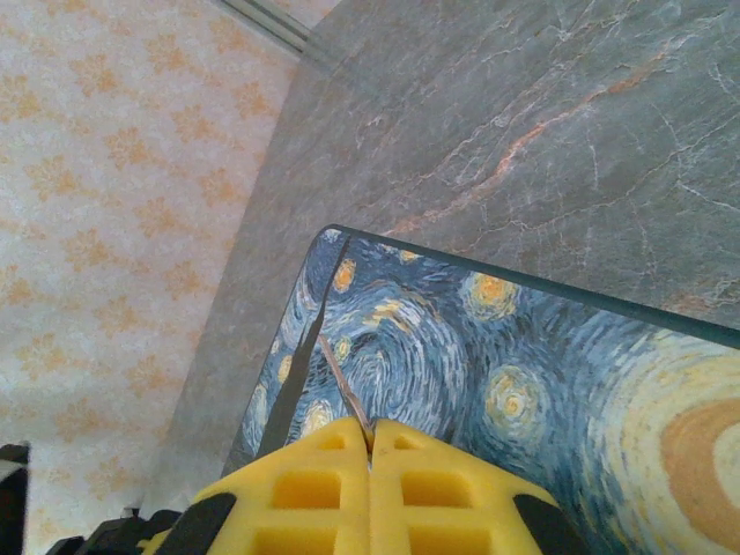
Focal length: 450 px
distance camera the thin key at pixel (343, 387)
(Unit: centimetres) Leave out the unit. 13.7
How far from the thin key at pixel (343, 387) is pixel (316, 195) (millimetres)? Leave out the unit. 301
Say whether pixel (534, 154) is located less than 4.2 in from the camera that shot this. Nope
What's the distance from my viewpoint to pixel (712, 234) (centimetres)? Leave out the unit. 13.8
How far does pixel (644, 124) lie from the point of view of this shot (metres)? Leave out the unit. 0.169
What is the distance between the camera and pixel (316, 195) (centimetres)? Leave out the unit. 41.5
